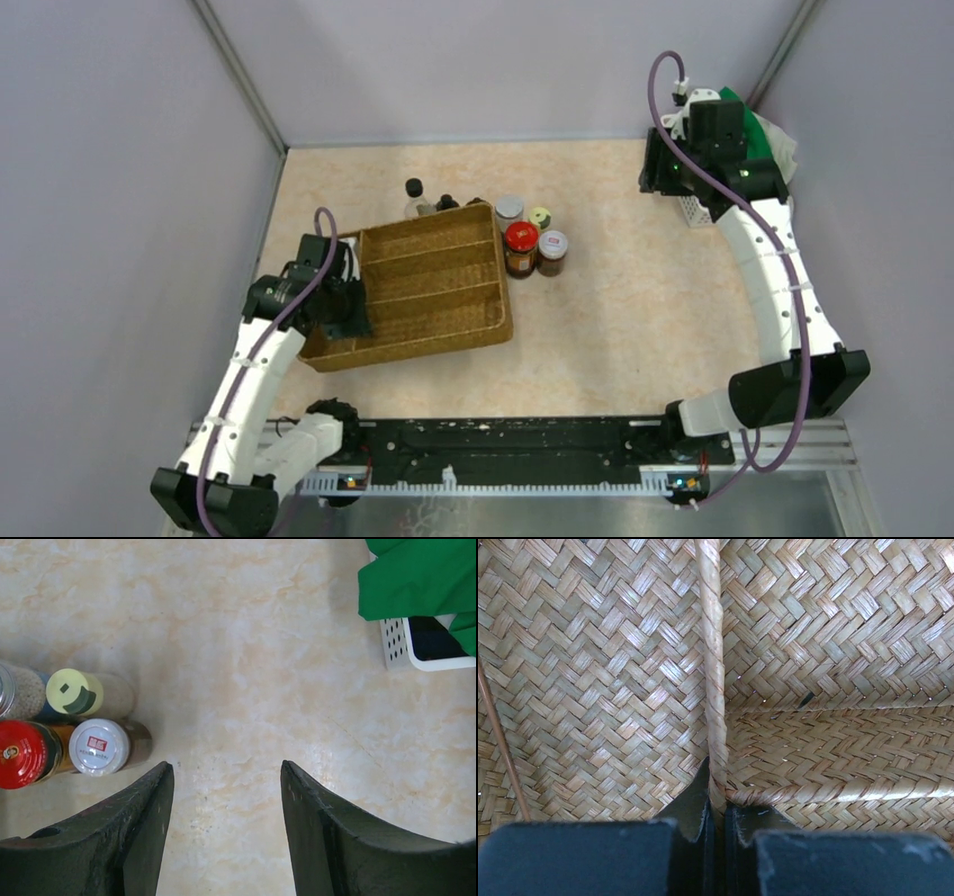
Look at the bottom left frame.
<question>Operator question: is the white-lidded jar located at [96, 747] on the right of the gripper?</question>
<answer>No.</answer>
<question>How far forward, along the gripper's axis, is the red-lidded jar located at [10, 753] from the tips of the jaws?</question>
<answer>About 3.8 inches.</answer>
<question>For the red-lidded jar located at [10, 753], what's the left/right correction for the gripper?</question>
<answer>Left 8.2 inches.</answer>
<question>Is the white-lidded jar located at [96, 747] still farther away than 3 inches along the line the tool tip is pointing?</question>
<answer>Yes.</answer>
